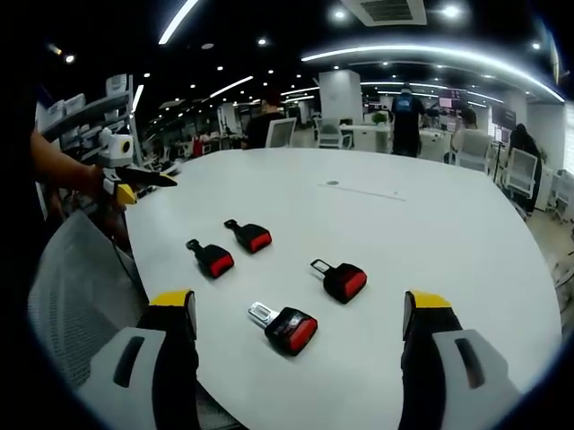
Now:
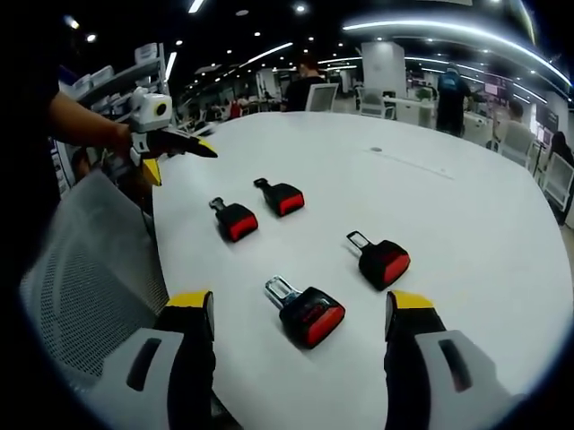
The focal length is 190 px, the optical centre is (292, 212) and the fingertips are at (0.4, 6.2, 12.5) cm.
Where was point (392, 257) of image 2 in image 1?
[350, 276]
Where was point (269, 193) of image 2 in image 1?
[240, 234]
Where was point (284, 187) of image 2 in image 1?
[253, 227]
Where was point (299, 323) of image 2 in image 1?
[281, 337]
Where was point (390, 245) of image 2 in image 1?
[347, 266]
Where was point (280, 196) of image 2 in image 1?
[250, 235]
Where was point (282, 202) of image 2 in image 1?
[253, 240]
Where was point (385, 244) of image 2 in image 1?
[343, 266]
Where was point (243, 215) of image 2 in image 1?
[220, 254]
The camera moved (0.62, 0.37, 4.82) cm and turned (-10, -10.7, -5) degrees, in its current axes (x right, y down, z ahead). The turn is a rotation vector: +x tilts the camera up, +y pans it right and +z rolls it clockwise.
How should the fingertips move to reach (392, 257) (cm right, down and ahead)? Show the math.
Same point in image 1: (350, 276)
Lens distortion: too large to triangulate
Estimated depth ≈ 18.4 cm
Right of the camera ≈ 10.9 cm
Down from the camera ≈ 4.9 cm
From the fingertips = (right, down, depth) − fingertips = (10.9, 4.9, 18.4) − (0.4, 6.2, 12.5) = (10.5, -1.3, 5.9) cm
Between the fingers? no
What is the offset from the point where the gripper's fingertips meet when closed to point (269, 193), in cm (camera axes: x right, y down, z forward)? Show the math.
Same point in image 1: (240, 234)
Lens distortion: small
With the camera's turn undone = (240, 234) rotated by (10, 10.7, 5) degrees = (277, 198)
Parallax in x = 277 − 269 = 8 px, too small to triangulate
Estimated depth ≈ 33.2 cm
Right of the camera = (x − centre x) × depth ÷ focal length = (269 − 292) × 33.2 ÷ 190 = -4.0 cm
Down from the camera = (y − centre y) × depth ÷ focal length = (193 − 212) × 33.2 ÷ 190 = -3.3 cm
From the fingertips = (right, down, depth) − fingertips = (-4.0, -3.3, 33.2) − (0.4, 6.2, 12.5) = (-4.4, -9.5, 20.7) cm
Between the fingers? no
